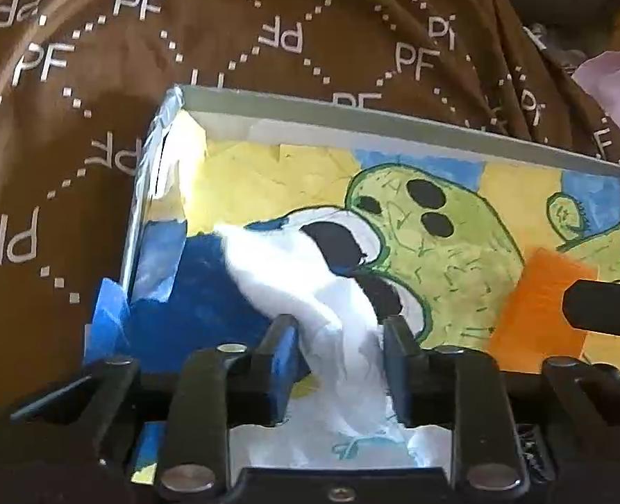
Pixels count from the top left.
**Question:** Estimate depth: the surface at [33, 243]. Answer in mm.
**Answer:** 202 mm.

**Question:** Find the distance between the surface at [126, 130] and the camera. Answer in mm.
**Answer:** 256 mm.

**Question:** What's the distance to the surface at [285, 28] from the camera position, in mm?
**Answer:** 327 mm.

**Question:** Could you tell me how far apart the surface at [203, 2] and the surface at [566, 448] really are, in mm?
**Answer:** 324 mm.

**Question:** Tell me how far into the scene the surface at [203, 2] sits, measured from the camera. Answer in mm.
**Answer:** 305 mm.

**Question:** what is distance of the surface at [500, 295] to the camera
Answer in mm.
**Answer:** 267 mm.

